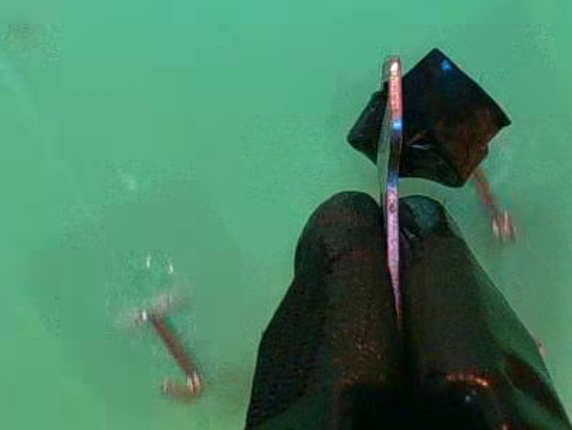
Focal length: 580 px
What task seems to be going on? Gripping a thin, flat object
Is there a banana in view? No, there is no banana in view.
Tell me if point [35, 313] is farther away than the spot at [424, 117]. Write 1 for yes and 0 for no. 1
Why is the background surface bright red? The background surface is actually green, not red.
